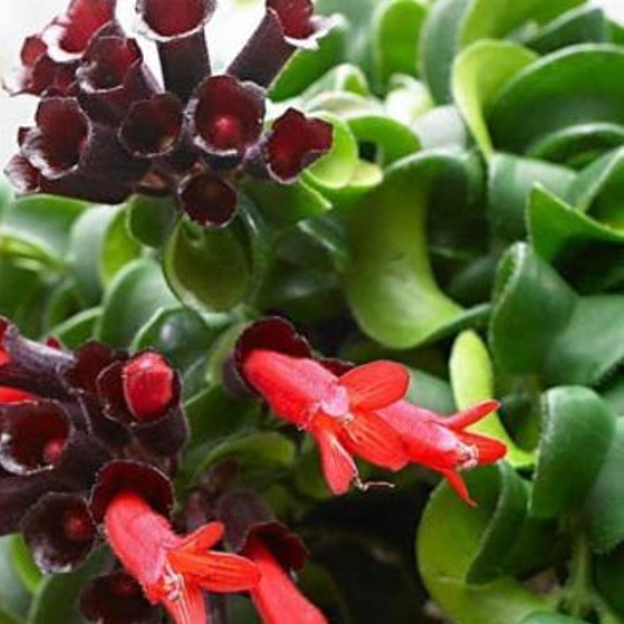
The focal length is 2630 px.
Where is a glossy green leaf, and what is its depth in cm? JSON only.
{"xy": [398, 259], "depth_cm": 61.4}
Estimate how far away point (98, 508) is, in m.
0.527
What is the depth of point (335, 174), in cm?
57.9
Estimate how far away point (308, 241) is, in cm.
61.1
